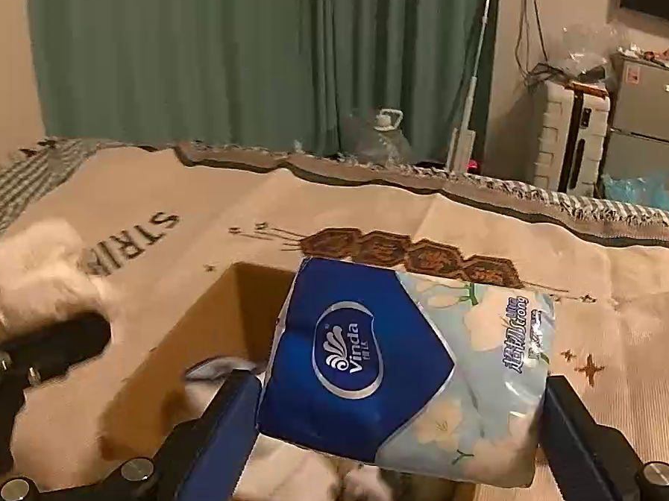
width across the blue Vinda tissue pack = 0.069 m
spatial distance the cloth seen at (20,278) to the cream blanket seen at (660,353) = 0.460 m
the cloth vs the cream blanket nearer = the cloth
